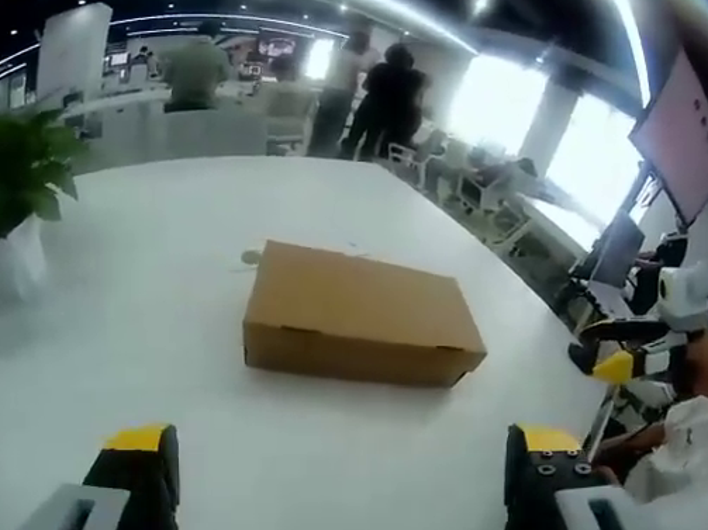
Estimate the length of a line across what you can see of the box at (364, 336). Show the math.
Physical size ≈ 16.6 cm
Edge pixels: (357, 379), (378, 261)
Size in pixels = √((378 - 357)² + (379 - 261)²) = 120 px
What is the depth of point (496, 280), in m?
0.695
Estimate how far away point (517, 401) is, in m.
0.414
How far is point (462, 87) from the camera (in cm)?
375.4
